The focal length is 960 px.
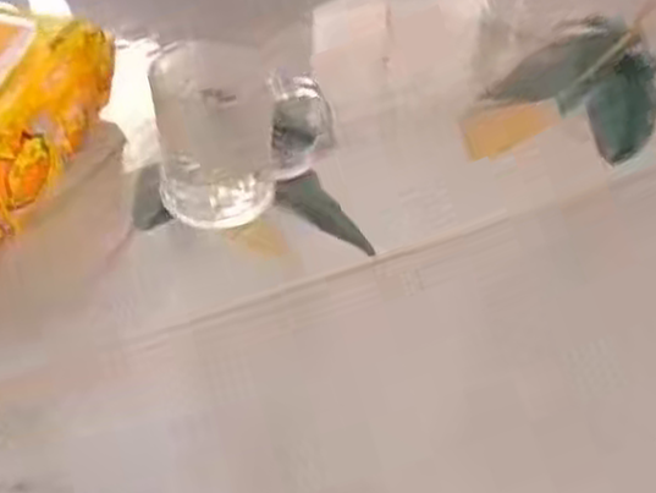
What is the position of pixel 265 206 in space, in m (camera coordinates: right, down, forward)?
(-0.038, -0.025, 0.592)

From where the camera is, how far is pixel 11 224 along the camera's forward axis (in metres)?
0.541

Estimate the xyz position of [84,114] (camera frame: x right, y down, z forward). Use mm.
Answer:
(-158, -86, 617)

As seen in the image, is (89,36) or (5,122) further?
(89,36)

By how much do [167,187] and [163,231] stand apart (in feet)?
0.089

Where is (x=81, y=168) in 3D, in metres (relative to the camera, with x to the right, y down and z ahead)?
(-0.160, -0.051, 0.616)

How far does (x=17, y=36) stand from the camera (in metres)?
0.580

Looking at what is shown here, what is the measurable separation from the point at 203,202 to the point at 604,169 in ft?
0.840

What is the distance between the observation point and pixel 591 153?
2.090 feet

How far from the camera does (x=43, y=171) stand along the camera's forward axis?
569mm

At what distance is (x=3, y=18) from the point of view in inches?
23.26

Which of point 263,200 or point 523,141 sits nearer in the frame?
point 263,200

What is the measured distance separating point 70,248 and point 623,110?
0.381m

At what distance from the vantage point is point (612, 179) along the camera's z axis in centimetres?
61.5

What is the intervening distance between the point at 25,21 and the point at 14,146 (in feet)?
0.311

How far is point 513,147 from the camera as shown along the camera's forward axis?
652 mm

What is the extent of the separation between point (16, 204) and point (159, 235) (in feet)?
0.283

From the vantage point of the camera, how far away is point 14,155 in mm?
545

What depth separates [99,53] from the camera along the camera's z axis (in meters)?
0.638
